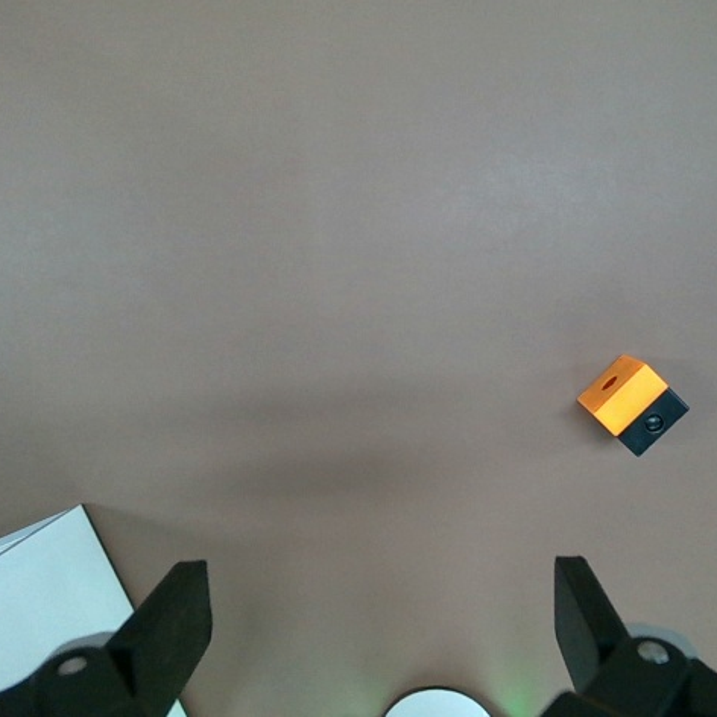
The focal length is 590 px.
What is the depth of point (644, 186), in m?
0.620
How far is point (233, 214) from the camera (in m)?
0.638
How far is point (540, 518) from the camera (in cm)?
67.7
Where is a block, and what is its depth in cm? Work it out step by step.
Location: (628, 398)
Edge pixels: (603, 374), (663, 434)
Size in the image = sqrt((663 - 603)^2 + (434 - 374)^2) = 85 px
True size: about 8.8 cm
Depth = focal length * true size / size in the image = 590 * 8.8 / 85 = 61.1 cm
